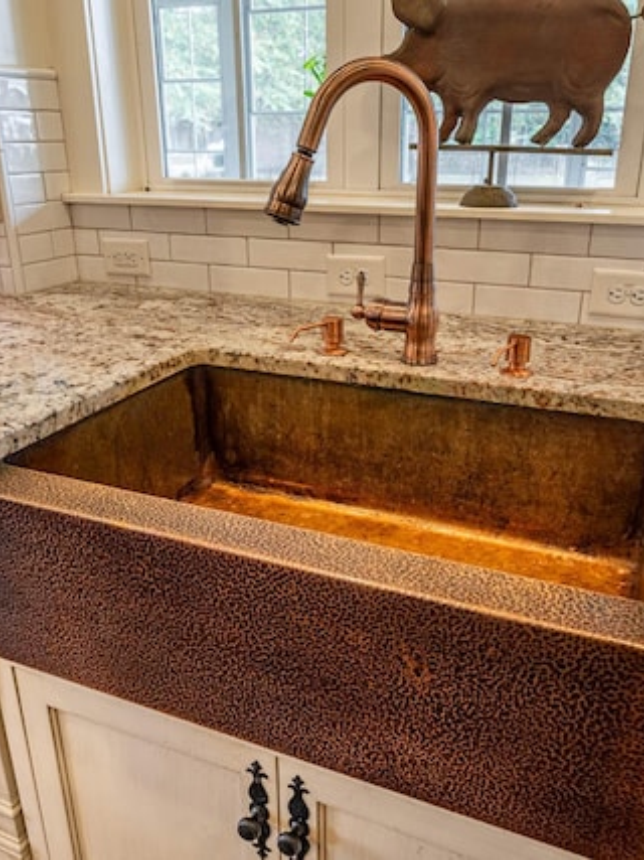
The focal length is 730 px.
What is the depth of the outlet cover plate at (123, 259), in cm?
162.0
